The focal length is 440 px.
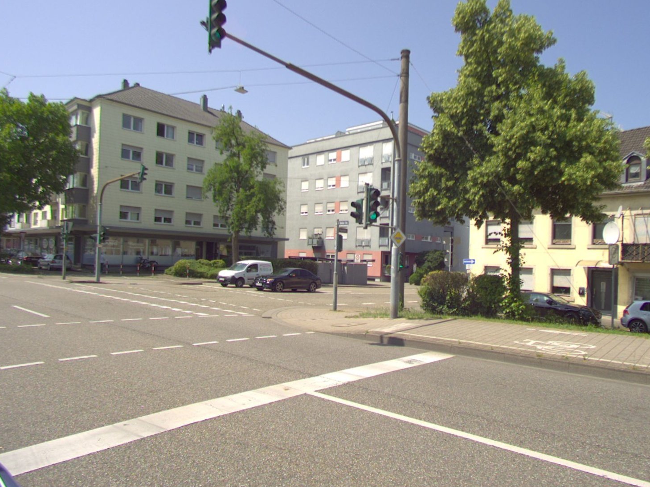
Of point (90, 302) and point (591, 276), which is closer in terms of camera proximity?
point (90, 302)

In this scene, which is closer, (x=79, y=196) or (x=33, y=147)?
(x=33, y=147)

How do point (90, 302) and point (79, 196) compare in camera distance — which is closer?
point (90, 302)

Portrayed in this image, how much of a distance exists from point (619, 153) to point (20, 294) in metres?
22.8

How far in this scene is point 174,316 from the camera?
12698 mm

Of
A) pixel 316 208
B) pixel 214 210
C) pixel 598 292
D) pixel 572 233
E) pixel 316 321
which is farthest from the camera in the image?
pixel 316 208

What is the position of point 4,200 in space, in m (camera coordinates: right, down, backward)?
(-23.22, -3.06, -33.54)

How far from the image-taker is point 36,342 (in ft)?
26.6

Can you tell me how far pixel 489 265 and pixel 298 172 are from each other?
47433 mm

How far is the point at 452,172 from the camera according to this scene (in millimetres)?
16152

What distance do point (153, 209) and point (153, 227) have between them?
1.71 meters

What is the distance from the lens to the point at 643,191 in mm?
21061

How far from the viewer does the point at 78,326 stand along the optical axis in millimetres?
10170

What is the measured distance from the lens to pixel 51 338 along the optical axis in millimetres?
8605

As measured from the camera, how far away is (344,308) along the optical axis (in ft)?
65.6

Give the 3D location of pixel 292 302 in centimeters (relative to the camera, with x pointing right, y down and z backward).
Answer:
(-149, 269, -2070)

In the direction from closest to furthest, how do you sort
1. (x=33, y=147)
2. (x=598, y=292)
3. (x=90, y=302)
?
1. (x=90, y=302)
2. (x=598, y=292)
3. (x=33, y=147)

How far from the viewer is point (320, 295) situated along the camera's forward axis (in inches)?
1099

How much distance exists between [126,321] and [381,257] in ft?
161

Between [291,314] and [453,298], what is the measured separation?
6.05 m

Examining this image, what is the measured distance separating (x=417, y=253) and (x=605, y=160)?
1919 inches

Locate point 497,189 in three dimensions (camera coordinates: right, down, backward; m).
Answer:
(5.96, -1.80, -15.05)

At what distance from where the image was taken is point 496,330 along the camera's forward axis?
376 inches
